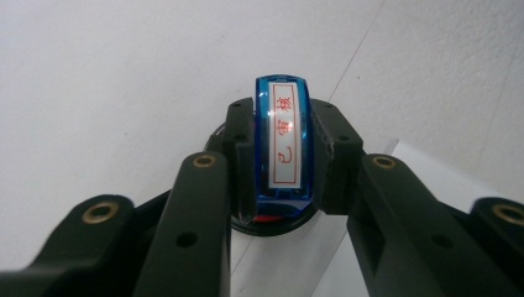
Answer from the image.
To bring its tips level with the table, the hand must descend 5 cm.
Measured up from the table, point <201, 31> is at 0 cm.
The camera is 15 cm above the table.
